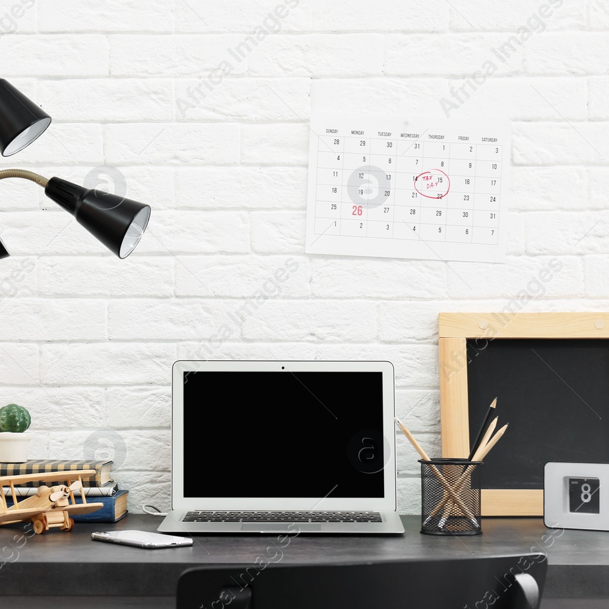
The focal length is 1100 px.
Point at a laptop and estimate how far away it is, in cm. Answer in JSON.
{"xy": [282, 448], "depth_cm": 158.7}
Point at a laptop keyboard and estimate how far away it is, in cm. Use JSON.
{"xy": [282, 516], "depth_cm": 155.6}
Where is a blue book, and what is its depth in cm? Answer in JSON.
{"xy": [94, 516], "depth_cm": 156.5}
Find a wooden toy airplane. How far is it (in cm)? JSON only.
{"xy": [40, 503], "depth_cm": 151.0}
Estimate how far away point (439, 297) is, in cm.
171.5
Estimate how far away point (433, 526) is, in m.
1.502
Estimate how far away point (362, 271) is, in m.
1.720
